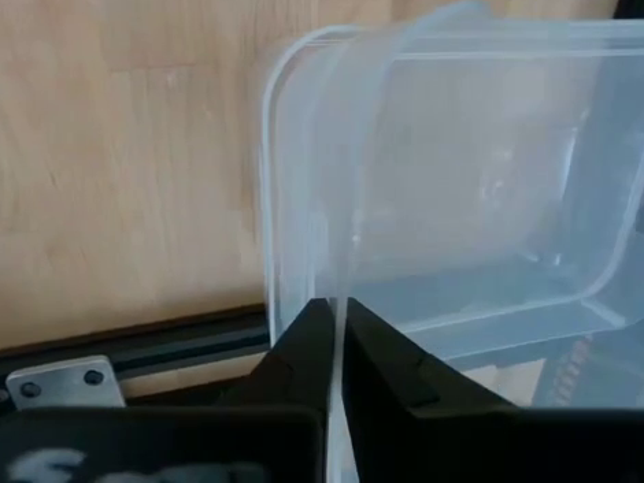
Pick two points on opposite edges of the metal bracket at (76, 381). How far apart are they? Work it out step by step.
Actual span ≈ 5.3 cm
Opposite edges: (6, 384), (117, 380)
Span in the image = √((117 − 6)² + (384 − 380)²) = 111 px
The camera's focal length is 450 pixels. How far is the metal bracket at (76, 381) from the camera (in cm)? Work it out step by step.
Distance from the camera = focal length × actual span / span in the image = 450 × 5.3 / 111 = 21.5 cm
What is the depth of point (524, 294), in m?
0.27
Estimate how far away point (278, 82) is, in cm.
20.2
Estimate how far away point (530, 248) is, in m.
0.27
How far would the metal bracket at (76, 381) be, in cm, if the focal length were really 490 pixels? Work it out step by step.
Distance from the camera = focal length × actual span / span in the image = 490 × 5.3 / 111 = 23.4 cm
